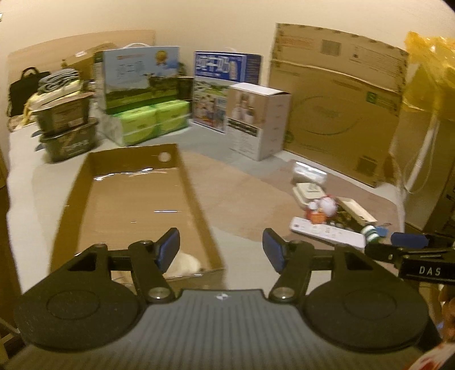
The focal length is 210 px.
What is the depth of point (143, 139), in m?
0.61
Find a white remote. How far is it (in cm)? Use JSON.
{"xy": [332, 234], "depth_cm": 32.7}
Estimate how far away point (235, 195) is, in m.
0.43
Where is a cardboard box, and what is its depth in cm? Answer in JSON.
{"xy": [256, 113], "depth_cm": 50.5}
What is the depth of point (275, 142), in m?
0.59
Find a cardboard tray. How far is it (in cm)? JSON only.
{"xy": [128, 194], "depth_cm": 39.6}
